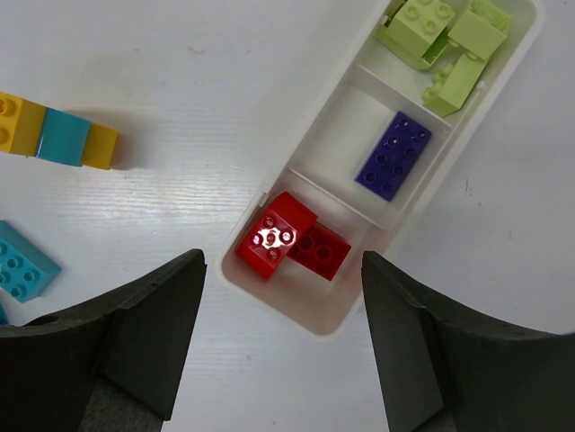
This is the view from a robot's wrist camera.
**Question:** Which side edge of the image is the purple brick near (402, 144) not close to, left or right?
**Answer:** left

**Question:** To hold on to the purple brick near (402, 144) with a single half-width crop, which side should I cut away, left or right?
**Answer:** left

